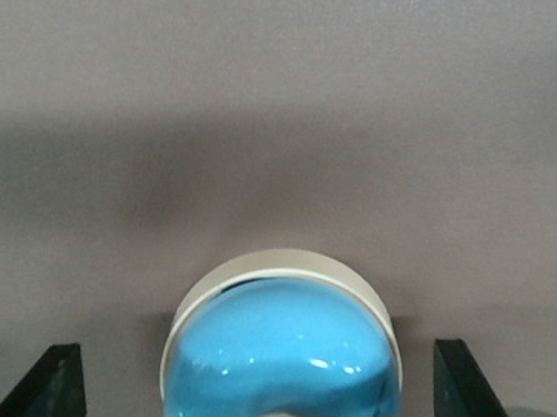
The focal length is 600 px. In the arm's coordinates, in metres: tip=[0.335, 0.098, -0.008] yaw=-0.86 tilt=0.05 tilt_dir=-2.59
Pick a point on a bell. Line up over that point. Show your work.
Bell: at (280, 382)
Where the gripper would land: (258, 353)
Gap right in the picture ≈ 0.007 m
Gap up in the picture ≈ 0.013 m (measured in the arm's xy plane; from this camera angle, the point appears below the landing spot)
Picture right, in the arm's axes = (cos(yaw), sin(yaw)) = (cos(-0.86), sin(-0.86)) = (0.652, -0.758)
Picture up, in the arm's axes = (-sin(yaw), cos(yaw)) = (0.758, 0.652)
Move = gap right · picture right + gap up · picture up = 0.007 · (0.652, -0.758) + 0.013 · (0.758, 0.652) = (0.014, 0.003) m
Target = tip + move = (0.335, 0.098) + (0.014, 0.003) = (0.349, 0.101) m
Length of the move = √(0.014² + 0.003²) = 0.014 m
Already lined up (within 0.02 m)? 0.014 < 0.02, so yes
